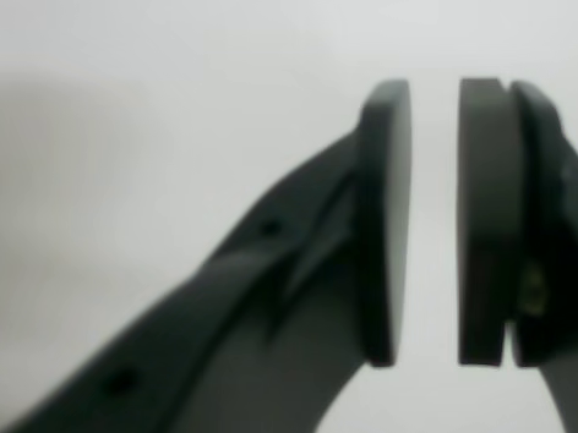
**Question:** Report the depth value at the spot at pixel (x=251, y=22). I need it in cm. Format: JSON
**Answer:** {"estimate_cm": 24.0}

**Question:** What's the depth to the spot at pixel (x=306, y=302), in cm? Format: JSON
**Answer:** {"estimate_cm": 8.6}

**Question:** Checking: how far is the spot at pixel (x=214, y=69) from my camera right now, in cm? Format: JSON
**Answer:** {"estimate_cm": 24.6}

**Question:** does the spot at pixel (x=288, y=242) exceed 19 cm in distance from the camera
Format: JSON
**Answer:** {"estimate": false}

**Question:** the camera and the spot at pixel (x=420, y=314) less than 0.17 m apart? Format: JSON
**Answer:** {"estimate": false}

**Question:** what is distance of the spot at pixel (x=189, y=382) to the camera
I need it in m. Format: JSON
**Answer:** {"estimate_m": 0.067}

